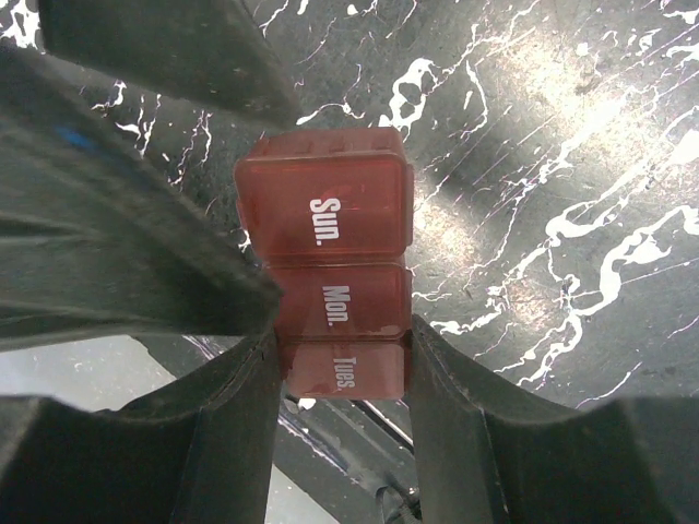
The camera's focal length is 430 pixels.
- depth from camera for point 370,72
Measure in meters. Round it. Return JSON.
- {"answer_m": 0.27}
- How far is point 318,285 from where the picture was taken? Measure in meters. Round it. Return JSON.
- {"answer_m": 0.11}
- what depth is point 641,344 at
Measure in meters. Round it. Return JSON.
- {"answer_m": 0.27}
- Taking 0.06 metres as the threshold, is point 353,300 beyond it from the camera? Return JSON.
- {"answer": true}
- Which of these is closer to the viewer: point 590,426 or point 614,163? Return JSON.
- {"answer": "point 590,426"}
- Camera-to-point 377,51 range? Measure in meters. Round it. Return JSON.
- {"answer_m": 0.27}
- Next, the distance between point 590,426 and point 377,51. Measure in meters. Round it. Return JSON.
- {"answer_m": 0.27}
